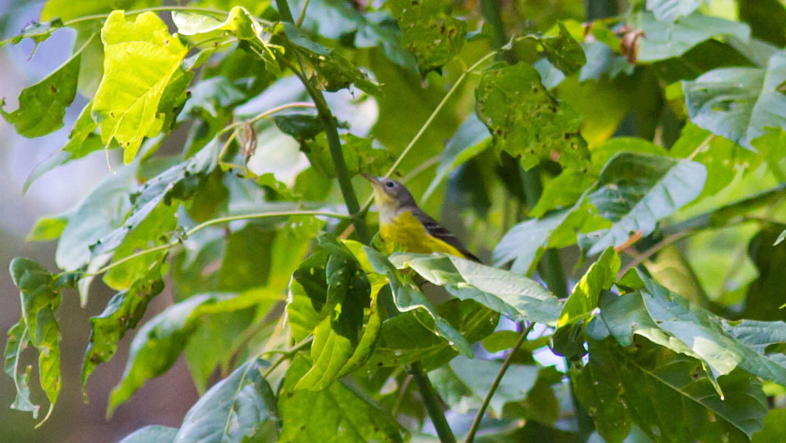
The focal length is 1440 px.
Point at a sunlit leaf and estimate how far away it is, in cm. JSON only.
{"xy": [135, 78], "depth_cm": 114.8}
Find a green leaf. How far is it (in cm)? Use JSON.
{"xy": [709, 336], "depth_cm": 110.1}
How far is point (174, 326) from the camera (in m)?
1.714
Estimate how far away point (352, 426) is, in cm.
148.7
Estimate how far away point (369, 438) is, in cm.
149.6
